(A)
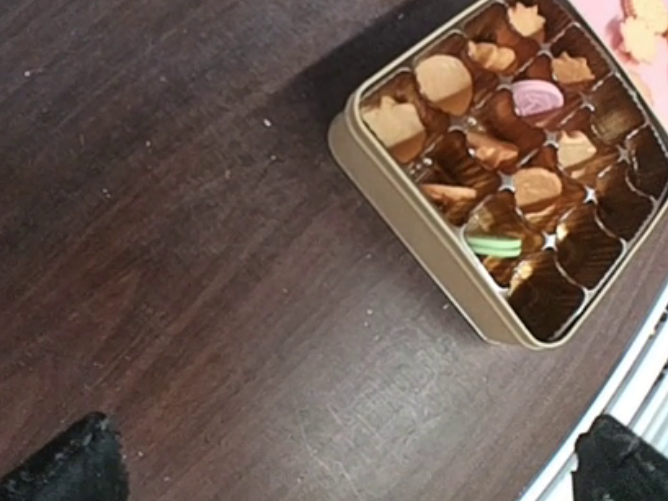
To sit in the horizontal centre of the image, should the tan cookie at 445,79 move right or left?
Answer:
left
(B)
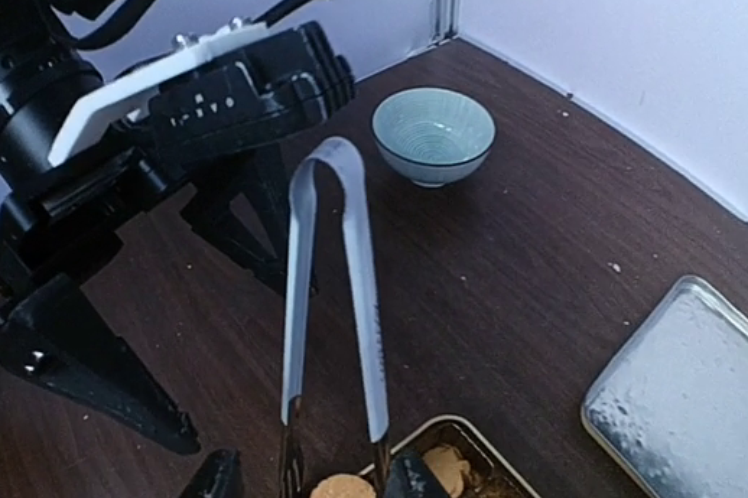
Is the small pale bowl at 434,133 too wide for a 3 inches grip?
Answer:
Yes
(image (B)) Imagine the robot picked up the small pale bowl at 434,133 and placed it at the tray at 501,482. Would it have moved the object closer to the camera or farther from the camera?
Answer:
closer
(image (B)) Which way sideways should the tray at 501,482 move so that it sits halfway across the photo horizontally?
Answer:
left
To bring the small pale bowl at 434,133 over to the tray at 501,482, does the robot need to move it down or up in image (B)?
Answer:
down
